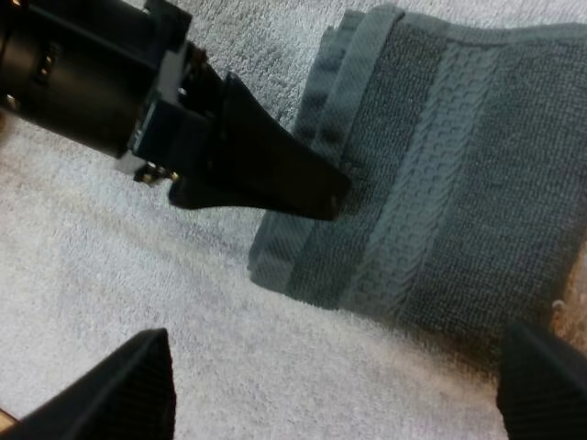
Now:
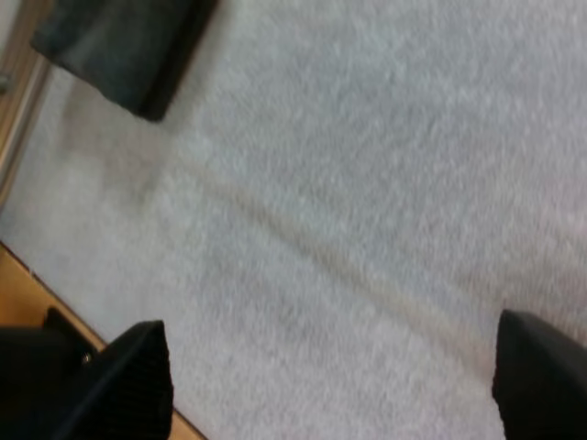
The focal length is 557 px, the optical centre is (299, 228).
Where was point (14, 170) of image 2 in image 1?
out of view
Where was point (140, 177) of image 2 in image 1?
out of view
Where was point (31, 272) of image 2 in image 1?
out of view
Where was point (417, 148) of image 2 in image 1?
hidden
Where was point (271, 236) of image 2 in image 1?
[129, 243]
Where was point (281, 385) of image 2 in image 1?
hidden
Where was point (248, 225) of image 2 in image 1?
[103, 236]
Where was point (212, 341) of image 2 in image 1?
[76, 362]
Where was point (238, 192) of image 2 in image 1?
[90, 201]
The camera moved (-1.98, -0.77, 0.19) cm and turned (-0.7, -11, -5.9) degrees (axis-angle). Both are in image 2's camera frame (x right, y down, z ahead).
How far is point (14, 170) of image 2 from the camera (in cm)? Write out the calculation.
Same point in image 1: out of view, so can't triangulate
Depth by eye: about 55.3 cm
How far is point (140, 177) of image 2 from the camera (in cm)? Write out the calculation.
Same point in image 1: out of view, so can't triangulate
Depth by eye: about 45.0 cm
